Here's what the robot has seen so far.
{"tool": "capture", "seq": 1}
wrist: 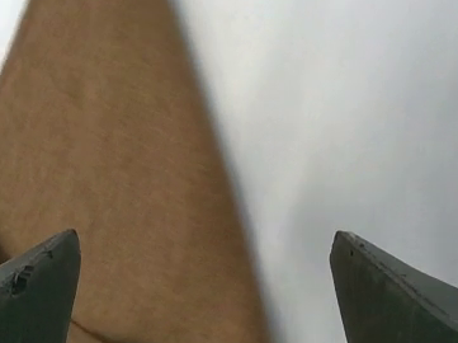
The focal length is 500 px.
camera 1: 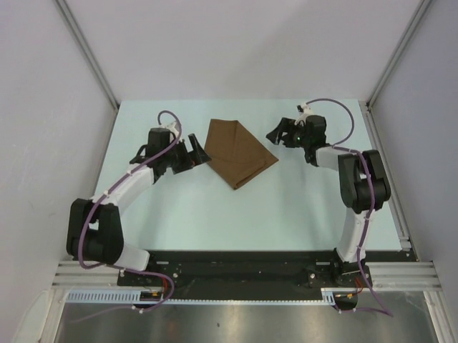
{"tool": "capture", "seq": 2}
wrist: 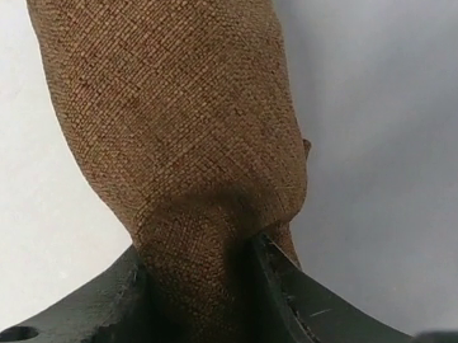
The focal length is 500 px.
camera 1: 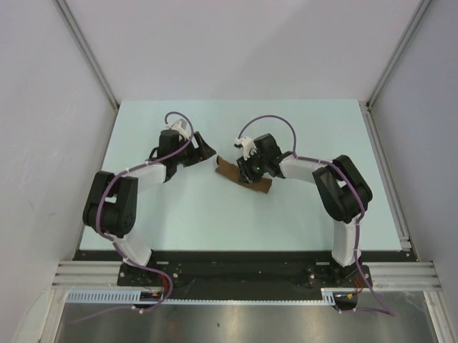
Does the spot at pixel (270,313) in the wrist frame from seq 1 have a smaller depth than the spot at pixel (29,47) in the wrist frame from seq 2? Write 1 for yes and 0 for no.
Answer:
0
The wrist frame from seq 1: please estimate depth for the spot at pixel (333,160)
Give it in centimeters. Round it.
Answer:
21cm
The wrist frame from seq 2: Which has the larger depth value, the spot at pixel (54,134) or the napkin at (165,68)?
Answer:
the spot at pixel (54,134)
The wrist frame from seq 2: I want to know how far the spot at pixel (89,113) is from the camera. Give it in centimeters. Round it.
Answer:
11cm
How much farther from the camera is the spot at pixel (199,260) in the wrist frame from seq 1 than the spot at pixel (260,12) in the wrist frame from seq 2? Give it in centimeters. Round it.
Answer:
12cm
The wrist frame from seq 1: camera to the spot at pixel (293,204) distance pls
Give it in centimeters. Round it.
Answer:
22cm
